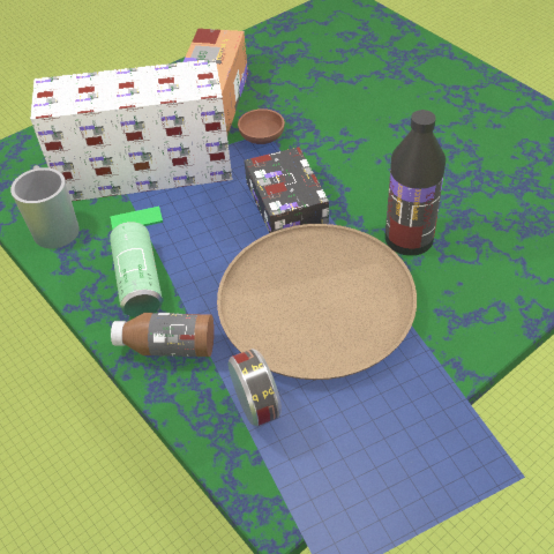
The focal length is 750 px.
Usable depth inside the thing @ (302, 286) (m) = 0.014
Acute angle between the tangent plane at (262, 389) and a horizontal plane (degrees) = 39
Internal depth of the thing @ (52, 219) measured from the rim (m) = 0.087
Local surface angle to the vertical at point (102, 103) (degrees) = 90
